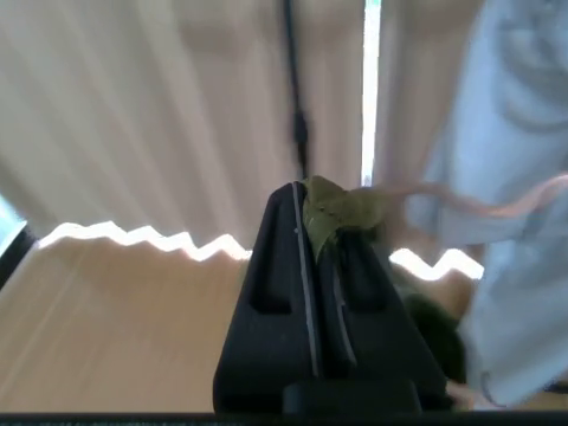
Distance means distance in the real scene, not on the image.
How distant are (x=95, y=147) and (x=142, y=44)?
44.1cm

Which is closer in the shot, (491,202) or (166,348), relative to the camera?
(491,202)

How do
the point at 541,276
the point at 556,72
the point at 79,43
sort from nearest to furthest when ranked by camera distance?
the point at 556,72
the point at 541,276
the point at 79,43

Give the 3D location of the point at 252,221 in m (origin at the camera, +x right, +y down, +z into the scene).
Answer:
(-0.109, 0.029, 1.330)

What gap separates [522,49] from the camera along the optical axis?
0.493m

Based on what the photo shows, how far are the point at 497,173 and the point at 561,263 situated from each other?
0.161m

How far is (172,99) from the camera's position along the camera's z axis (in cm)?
97.0

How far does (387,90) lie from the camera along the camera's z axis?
0.814 m

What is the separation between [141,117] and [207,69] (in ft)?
0.895

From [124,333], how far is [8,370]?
0.428 meters

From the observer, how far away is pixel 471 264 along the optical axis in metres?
1.254

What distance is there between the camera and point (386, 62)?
76.3 centimetres

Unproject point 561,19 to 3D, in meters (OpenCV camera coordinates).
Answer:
(0.308, -0.215, 0.437)

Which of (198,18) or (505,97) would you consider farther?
(198,18)

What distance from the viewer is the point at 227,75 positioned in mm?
881

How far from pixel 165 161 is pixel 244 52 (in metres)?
0.467

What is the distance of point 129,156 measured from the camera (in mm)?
1176

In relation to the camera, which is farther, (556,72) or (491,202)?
(491,202)

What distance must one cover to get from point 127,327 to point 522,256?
1217 mm

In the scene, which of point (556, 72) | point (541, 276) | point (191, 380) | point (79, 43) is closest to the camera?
point (556, 72)

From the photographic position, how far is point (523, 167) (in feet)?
1.891

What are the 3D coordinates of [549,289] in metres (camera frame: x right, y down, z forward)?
(0.409, 0.118, 0.606)

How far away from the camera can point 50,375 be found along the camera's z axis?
1285 millimetres
